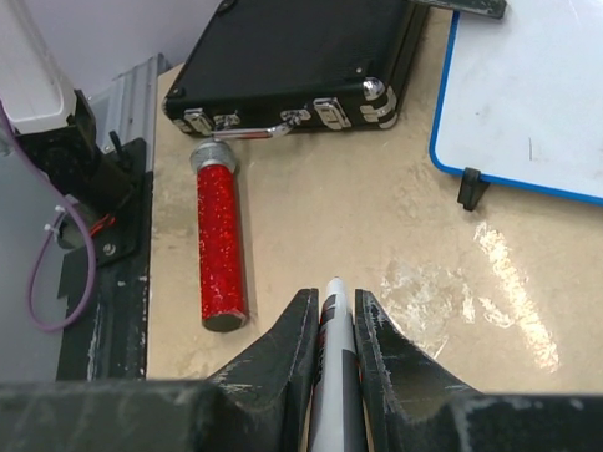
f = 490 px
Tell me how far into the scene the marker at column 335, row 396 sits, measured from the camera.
9.7cm
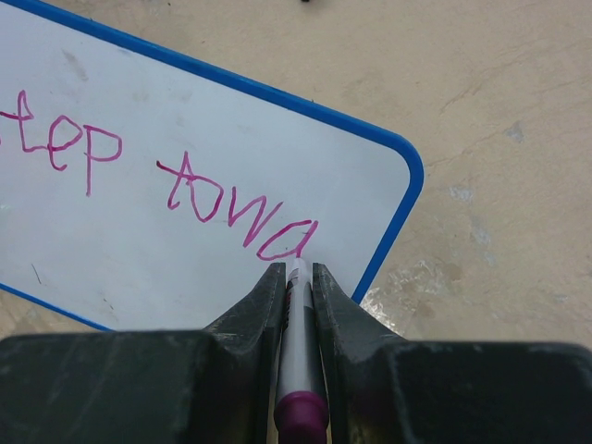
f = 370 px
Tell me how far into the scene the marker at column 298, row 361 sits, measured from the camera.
8.9cm
